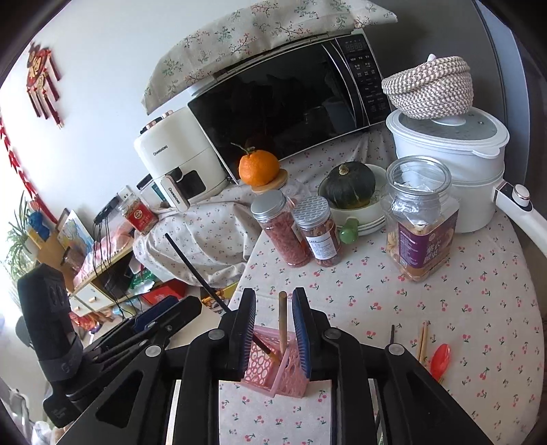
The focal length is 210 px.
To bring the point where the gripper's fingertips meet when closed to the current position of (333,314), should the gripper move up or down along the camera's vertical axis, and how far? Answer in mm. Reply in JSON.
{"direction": "down", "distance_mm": 78}

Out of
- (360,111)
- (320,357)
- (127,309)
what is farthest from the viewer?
(127,309)

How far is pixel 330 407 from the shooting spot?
207mm

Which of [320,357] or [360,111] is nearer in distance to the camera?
[320,357]

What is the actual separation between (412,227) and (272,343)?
0.759ft

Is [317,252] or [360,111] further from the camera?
[360,111]

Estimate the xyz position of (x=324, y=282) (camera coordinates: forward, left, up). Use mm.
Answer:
(354, -85, -72)

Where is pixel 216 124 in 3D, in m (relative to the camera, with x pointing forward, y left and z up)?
(0.415, 0.133, 0.264)

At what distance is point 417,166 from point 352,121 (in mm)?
290

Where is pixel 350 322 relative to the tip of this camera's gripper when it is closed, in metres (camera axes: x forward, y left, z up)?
(0.156, -0.111, -0.085)

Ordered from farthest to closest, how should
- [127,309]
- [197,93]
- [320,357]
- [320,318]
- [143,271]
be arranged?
[127,309]
[143,271]
[197,93]
[320,318]
[320,357]

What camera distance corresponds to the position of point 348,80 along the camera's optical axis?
0.347 meters

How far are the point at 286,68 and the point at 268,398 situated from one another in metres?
0.608

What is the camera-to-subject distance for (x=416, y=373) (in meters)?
0.051

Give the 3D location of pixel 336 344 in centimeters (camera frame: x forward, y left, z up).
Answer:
(7.2, -2.4, -4.0)

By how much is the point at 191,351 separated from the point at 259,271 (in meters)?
0.373

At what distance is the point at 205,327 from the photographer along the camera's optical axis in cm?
80.4

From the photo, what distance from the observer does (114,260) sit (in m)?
0.734

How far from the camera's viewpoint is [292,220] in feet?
1.116

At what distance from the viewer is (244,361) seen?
7.5 cm

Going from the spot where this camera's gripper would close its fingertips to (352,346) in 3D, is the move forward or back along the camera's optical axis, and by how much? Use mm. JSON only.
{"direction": "back", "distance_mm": 59}

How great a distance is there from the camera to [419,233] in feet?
0.667

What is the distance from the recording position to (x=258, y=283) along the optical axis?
0.418m

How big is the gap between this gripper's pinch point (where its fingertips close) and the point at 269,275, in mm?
293

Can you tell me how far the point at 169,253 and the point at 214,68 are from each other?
1.883 ft

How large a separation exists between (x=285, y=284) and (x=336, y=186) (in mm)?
202

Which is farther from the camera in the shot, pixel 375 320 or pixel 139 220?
pixel 139 220
